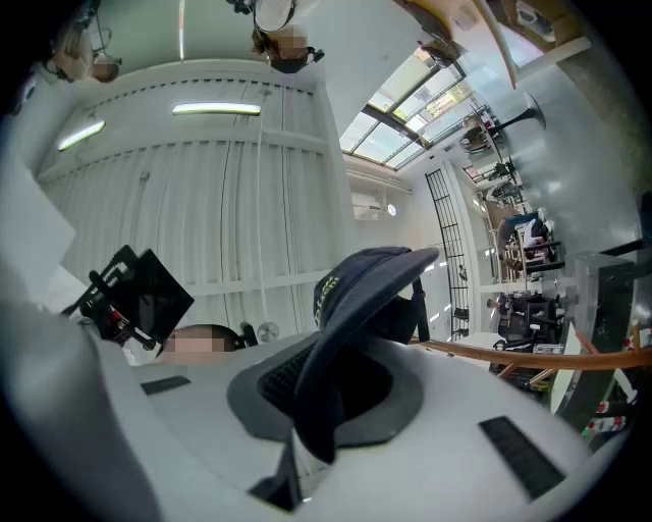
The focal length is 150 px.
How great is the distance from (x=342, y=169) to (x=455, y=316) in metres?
7.815

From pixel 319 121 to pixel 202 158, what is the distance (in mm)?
2075

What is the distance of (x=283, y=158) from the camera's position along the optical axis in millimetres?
2003

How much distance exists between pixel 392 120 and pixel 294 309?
18.344 ft

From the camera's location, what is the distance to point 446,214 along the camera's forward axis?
217.37 inches

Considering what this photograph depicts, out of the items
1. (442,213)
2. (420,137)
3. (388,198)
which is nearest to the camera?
(420,137)

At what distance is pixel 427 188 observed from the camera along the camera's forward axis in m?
6.068

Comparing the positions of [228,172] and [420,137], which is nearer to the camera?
[228,172]

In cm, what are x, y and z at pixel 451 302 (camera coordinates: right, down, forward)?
(570.5, 202.5, 576.9)

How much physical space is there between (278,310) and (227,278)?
68.1 centimetres

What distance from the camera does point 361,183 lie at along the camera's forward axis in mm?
5781

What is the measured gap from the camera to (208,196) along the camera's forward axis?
1.508 meters

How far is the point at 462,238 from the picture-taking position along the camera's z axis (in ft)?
16.248

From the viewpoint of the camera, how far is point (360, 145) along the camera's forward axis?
476.4 centimetres

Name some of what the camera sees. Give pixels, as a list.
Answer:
- cap (367,296)

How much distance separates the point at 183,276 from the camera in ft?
4.307

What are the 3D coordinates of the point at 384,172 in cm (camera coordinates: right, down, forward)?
(255.1, -374.2, 606.7)

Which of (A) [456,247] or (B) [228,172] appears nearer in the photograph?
(B) [228,172]
